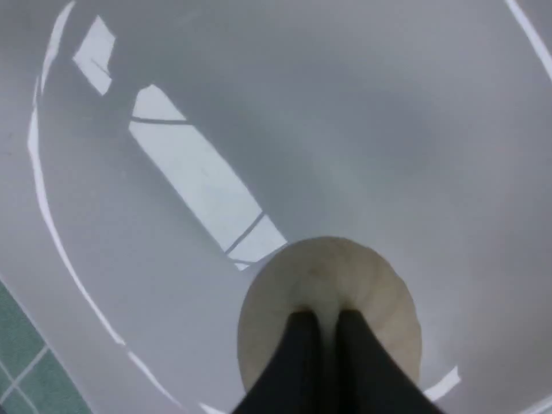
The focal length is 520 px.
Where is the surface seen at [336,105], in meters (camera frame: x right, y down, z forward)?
(0.021, -0.034, 0.176)

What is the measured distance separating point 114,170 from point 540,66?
0.554ft

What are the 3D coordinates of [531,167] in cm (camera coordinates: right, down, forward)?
(7.4, -1.2, 14.8)

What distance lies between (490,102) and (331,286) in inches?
3.04

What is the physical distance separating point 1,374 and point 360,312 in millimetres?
260

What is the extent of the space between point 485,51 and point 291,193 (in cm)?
7.9

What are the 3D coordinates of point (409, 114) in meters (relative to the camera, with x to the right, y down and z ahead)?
(0.042, -0.030, 0.164)

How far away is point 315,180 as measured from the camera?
184 millimetres

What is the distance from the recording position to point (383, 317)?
0.121 m

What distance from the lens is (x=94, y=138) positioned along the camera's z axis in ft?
0.761

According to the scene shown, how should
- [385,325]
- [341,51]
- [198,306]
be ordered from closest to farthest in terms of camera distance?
[385,325], [341,51], [198,306]

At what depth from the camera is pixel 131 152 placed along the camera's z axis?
22.3 cm

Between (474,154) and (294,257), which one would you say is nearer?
(294,257)

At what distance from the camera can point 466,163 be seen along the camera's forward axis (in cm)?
15.8

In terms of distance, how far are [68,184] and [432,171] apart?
0.164 meters

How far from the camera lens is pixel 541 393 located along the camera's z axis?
0.529 feet

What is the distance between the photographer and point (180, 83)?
20.6 cm

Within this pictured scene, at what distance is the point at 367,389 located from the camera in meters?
0.081

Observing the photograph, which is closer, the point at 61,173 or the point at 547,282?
the point at 547,282

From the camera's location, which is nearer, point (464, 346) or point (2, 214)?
point (464, 346)

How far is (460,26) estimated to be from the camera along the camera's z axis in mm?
152

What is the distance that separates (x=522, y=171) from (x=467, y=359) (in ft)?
0.204

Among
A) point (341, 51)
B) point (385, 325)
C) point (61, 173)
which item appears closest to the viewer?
point (385, 325)
